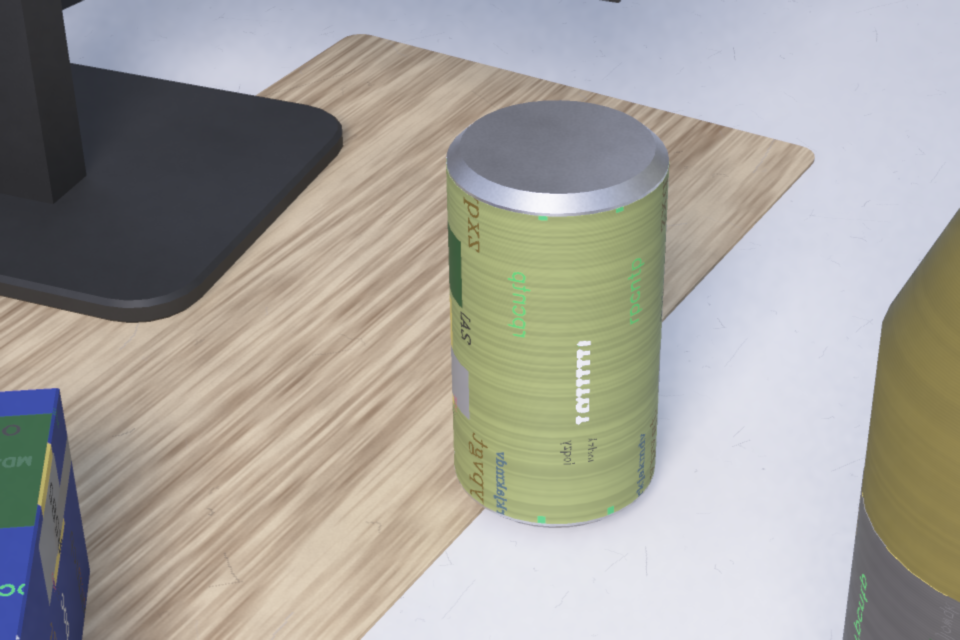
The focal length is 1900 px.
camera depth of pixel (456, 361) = 591 millimetres
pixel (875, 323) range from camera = 703 millimetres
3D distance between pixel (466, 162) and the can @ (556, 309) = 50 millimetres
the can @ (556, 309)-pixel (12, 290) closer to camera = The can @ (556, 309)
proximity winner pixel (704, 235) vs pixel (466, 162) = Pixel (466, 162)
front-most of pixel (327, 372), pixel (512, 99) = Pixel (327, 372)
